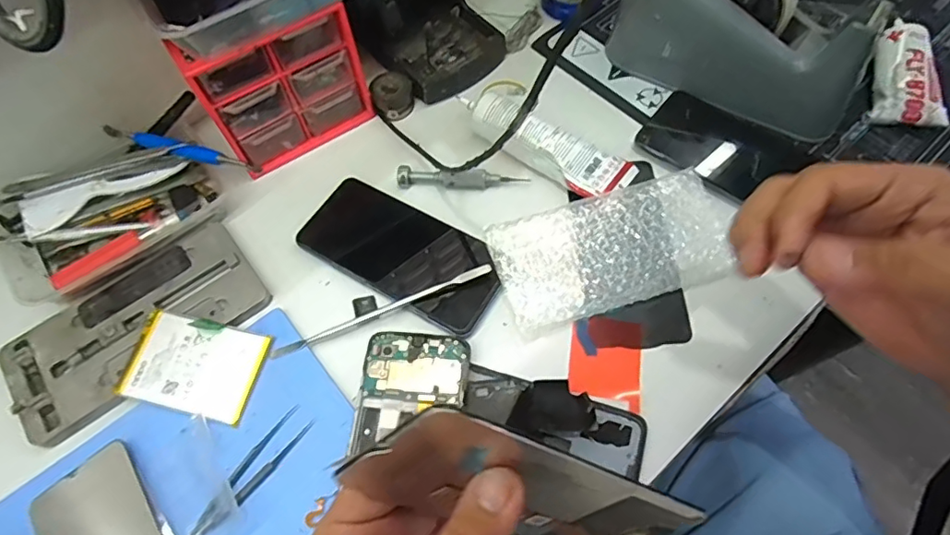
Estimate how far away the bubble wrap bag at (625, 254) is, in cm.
41.6
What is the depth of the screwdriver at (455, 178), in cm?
45.4
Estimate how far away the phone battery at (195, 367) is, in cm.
38.6
